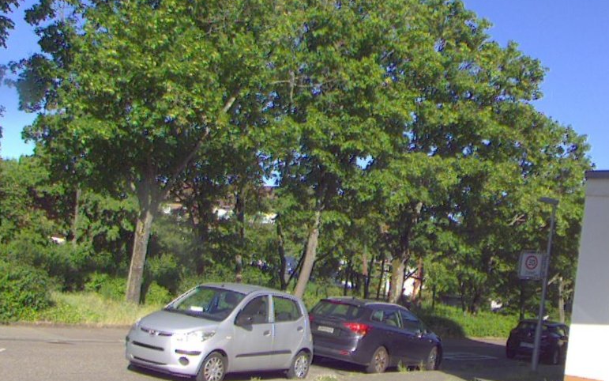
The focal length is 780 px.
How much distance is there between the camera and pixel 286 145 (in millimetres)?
25791

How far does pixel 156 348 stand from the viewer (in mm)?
11577

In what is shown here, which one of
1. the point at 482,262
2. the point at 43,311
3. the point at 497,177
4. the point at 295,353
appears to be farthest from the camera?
the point at 482,262

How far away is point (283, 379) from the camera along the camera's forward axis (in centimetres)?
1372

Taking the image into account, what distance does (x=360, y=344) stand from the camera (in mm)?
15353

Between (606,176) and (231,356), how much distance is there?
7.23 m

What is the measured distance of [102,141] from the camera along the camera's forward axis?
62.8 feet

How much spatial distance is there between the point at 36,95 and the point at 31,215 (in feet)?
87.5

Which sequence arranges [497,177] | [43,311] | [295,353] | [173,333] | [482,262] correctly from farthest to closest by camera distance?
1. [482,262]
2. [497,177]
3. [43,311]
4. [295,353]
5. [173,333]

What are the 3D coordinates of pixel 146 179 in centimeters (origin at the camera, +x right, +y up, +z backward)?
(-436, 23, -2216)

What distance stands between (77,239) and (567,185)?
29.0 meters

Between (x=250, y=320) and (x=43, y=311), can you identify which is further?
(x=43, y=311)

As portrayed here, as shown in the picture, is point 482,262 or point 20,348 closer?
point 20,348

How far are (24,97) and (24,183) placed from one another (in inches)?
1043

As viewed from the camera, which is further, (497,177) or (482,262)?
(482,262)

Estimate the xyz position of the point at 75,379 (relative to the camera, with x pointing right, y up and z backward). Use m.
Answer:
(-3.22, -2.55, -10.85)

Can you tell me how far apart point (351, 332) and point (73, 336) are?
20.8 feet

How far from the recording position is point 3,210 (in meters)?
42.6

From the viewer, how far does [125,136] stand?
22.5 meters

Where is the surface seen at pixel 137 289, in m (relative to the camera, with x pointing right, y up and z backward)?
(-4.62, -2.68, -21.73)

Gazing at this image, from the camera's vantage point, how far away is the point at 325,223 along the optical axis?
27471mm

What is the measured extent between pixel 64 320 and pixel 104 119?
4.71 meters

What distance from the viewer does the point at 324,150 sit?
27026mm
